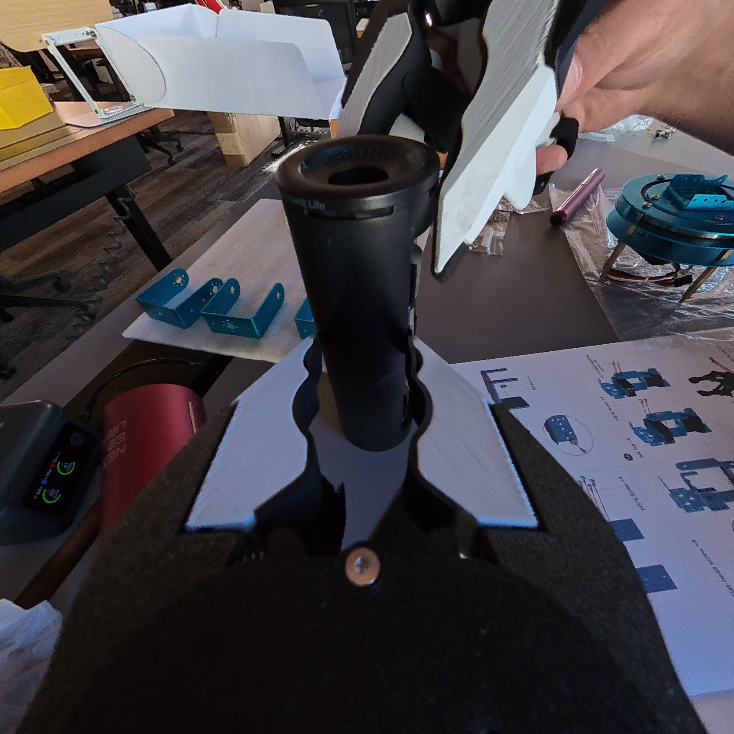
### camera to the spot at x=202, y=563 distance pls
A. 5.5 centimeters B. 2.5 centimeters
A

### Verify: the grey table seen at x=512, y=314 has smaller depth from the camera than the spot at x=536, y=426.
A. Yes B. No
B

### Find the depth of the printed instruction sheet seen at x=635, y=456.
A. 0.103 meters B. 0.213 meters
B

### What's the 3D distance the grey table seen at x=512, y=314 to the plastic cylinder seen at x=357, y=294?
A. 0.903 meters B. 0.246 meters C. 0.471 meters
B

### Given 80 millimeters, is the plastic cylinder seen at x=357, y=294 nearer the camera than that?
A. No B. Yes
A

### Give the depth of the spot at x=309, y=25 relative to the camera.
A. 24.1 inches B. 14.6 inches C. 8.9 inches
A

